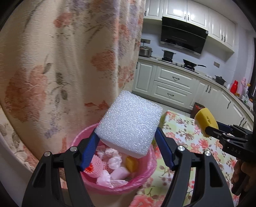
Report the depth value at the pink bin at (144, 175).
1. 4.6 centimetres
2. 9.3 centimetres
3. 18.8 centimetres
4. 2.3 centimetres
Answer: 3
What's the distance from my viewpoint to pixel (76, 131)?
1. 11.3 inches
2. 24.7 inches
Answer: 1
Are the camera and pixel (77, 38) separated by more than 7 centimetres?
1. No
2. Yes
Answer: 2
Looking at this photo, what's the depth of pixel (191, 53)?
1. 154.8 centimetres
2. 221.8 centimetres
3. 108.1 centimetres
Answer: 1
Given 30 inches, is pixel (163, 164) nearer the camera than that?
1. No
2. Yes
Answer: 2
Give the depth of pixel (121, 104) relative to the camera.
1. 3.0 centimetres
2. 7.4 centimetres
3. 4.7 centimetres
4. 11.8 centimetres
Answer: 4
